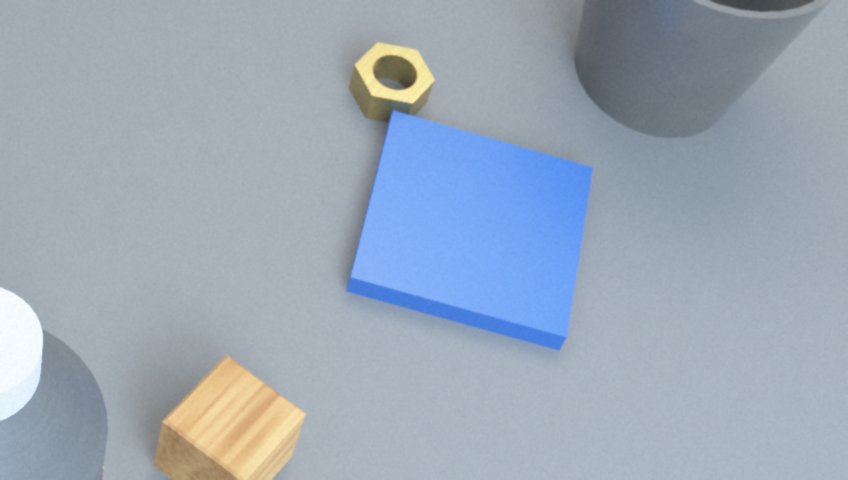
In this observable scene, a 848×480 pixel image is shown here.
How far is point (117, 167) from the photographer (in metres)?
0.586

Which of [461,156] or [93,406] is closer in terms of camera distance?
[93,406]

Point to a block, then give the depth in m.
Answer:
(228,429), 0.504 m

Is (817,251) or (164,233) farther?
(817,251)

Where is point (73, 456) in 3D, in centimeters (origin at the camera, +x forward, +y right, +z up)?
(41.1, -8.4, -5.2)

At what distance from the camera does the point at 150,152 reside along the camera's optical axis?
1.945 feet

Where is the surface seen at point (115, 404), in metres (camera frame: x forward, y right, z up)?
(0.535, -0.097, -0.052)

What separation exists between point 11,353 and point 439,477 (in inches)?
7.65

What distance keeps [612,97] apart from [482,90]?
0.049m

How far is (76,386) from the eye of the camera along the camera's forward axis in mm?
419

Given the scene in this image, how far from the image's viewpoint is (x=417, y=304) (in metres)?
0.576

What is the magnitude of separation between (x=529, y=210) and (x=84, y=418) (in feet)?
0.750

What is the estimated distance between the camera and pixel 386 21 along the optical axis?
0.652 m

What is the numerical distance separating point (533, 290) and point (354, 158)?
0.270 ft

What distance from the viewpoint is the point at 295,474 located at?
53.5 centimetres

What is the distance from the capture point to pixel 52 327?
546 millimetres

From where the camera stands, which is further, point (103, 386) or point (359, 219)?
point (359, 219)

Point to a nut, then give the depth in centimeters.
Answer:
(397, 70), 63.1 centimeters

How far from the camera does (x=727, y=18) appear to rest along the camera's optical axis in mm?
576
